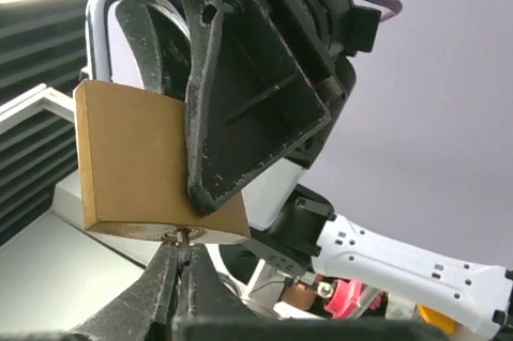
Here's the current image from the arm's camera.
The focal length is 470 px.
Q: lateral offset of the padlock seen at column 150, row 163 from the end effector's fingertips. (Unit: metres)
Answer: 0.012 m left
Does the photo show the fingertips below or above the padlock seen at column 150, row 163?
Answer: Below
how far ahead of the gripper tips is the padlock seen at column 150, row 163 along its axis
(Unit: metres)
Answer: Around 0.023 m
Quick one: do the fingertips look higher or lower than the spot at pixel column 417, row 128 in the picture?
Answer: Lower
